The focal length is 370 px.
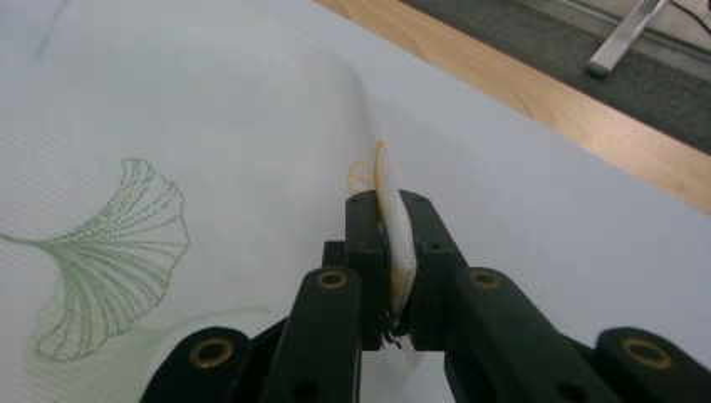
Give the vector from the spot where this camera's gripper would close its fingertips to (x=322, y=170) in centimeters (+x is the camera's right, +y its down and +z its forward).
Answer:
(-2.4, -2.1, 6.0)

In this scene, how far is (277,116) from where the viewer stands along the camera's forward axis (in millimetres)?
182

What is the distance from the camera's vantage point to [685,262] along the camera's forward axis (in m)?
0.164

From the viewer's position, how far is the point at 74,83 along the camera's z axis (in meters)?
0.192

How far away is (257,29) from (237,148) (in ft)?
0.227

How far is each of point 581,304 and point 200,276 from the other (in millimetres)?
159

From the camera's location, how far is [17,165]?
169 millimetres

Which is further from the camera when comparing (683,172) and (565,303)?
(683,172)

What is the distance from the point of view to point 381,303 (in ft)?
0.259

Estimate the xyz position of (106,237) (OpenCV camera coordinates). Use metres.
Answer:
(-0.107, 0.016, 0.156)

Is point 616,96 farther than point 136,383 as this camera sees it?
Yes

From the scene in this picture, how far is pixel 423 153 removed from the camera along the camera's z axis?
0.189 m

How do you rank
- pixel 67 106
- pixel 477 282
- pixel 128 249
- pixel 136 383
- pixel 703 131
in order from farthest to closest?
pixel 703 131, pixel 67 106, pixel 128 249, pixel 136 383, pixel 477 282

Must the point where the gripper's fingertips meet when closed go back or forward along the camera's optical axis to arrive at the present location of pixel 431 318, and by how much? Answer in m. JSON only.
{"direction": "back", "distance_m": 0.035}

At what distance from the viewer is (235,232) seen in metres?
0.161

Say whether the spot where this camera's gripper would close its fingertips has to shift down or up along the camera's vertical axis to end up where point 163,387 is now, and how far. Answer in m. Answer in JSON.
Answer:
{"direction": "down", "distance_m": 0.019}

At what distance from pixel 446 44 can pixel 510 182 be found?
0.118m

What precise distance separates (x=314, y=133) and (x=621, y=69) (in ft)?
4.162

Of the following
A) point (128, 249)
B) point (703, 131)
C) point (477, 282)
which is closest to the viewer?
point (477, 282)

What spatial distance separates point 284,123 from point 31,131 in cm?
12.4

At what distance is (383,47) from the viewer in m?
0.225

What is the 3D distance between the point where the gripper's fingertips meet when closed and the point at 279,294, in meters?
0.055

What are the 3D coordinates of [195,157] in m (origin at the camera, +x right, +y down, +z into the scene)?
(-0.077, -0.021, 0.176)

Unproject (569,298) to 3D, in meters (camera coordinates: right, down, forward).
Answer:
(0.092, 0.042, 0.155)

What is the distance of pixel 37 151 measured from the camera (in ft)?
0.566

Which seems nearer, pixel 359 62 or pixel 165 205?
pixel 165 205

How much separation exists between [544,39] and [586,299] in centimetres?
123.4
